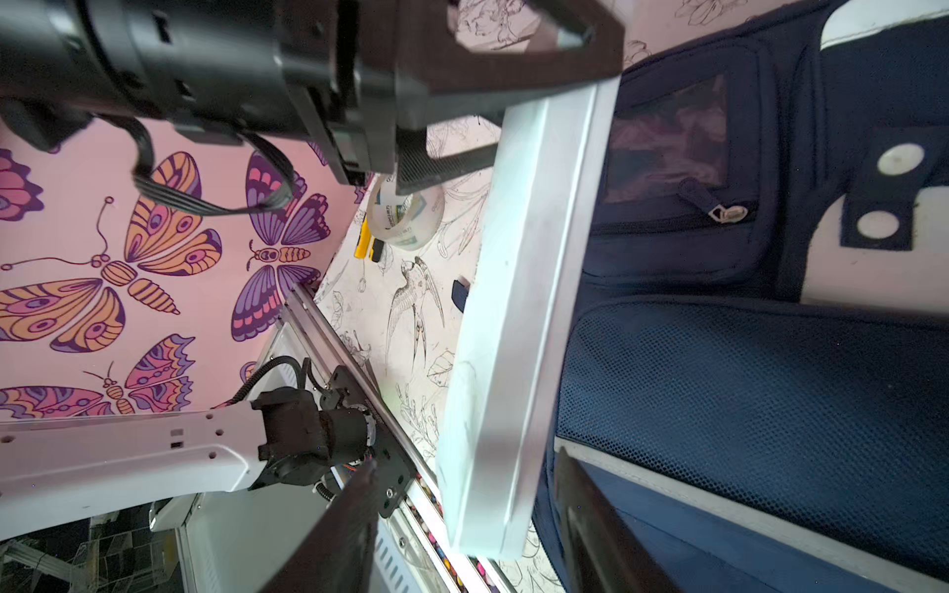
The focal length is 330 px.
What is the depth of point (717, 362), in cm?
18.8
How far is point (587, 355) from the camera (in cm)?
22.7
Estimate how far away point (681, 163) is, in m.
0.239
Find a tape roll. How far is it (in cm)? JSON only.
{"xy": [403, 219], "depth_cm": 42.3}
